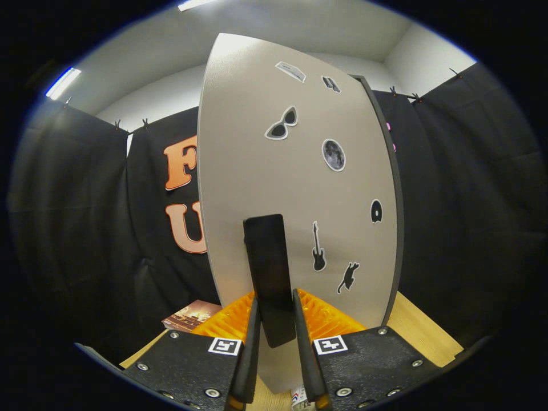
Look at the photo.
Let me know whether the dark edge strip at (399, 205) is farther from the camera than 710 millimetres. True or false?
False
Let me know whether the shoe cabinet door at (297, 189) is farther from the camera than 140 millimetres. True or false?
True
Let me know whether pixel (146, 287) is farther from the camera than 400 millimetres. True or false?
True
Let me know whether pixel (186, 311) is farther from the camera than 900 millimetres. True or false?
False
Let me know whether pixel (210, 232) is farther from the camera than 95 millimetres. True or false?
True
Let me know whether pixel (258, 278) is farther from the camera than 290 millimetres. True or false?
False
